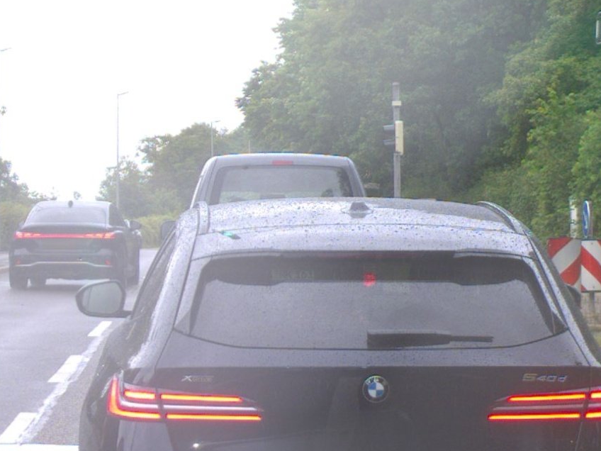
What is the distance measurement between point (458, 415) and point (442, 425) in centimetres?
7

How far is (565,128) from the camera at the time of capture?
53.4 m

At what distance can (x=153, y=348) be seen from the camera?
727 cm

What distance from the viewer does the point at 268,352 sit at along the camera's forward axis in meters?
7.25

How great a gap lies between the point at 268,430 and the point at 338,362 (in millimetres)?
291

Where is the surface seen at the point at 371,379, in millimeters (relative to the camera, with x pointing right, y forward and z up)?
(212, 7237, -455)

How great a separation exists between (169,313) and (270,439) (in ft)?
1.61

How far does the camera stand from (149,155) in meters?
7.26

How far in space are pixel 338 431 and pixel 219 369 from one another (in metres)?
0.40

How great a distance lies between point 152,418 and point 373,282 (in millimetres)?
768

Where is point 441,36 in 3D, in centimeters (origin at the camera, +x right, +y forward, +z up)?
(367, 6310, 487)

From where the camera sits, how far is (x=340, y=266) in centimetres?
726

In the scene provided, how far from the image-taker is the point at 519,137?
6277 centimetres

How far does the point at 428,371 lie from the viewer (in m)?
7.27

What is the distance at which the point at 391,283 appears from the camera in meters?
7.25

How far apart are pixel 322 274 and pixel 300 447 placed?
1.72ft

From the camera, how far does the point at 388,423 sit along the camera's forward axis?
7.21 meters

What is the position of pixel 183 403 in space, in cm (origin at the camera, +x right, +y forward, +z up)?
(-35, 725, -53)
